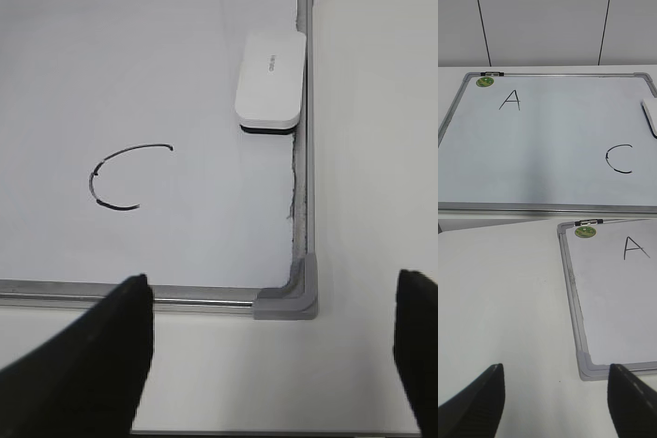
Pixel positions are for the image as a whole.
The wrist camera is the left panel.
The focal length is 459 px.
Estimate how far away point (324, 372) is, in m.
0.319
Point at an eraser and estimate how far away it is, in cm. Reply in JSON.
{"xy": [272, 81], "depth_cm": 44.9}
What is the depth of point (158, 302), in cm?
33.9
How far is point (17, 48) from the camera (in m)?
0.514
